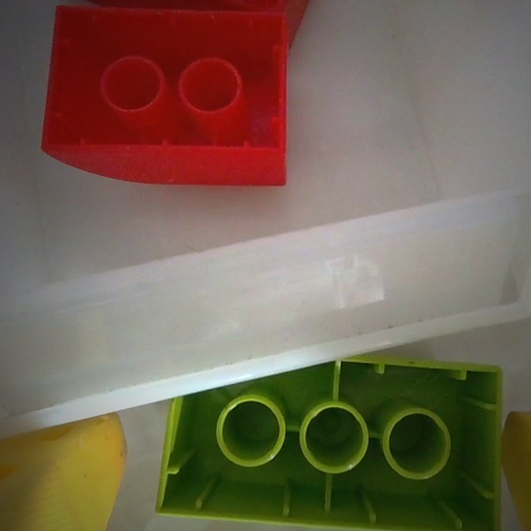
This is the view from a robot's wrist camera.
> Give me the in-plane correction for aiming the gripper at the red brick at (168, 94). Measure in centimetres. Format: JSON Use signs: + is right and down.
{"right_cm": -3.0, "down_cm": -6.6}
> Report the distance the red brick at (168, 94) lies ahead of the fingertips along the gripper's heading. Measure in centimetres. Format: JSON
{"answer_cm": 2.9}
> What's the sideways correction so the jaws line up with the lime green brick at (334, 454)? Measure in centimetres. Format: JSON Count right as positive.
{"right_cm": 0.4}
